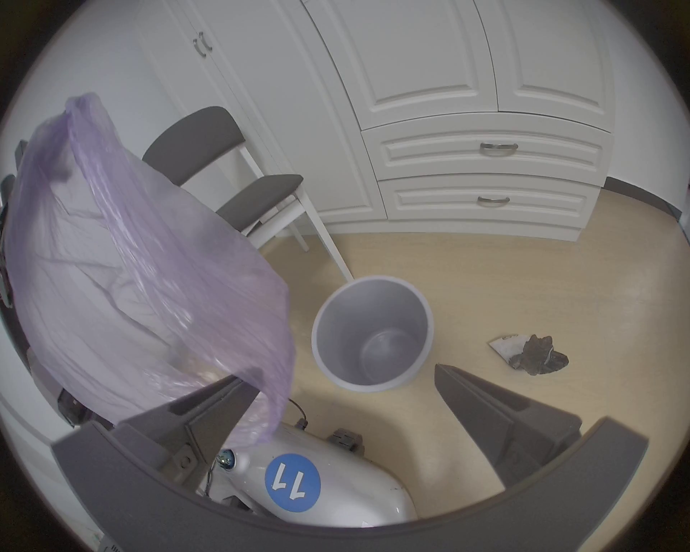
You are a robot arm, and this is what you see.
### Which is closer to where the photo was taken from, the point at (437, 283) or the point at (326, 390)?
point at (326, 390)

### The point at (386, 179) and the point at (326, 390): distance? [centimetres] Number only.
71.6

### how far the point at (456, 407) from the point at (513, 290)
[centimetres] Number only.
61.5

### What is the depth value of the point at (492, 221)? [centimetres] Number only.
56.0

